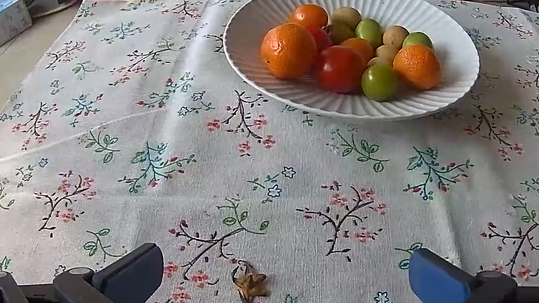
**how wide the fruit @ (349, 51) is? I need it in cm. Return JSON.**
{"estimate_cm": 3.3}

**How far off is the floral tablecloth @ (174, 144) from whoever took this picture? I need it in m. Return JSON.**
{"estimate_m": 0.272}

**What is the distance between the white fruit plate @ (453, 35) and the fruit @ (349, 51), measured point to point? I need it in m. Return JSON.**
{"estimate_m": 0.112}

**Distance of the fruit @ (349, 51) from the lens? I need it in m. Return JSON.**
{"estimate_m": 0.268}

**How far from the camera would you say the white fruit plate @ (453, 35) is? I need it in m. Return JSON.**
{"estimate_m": 0.305}

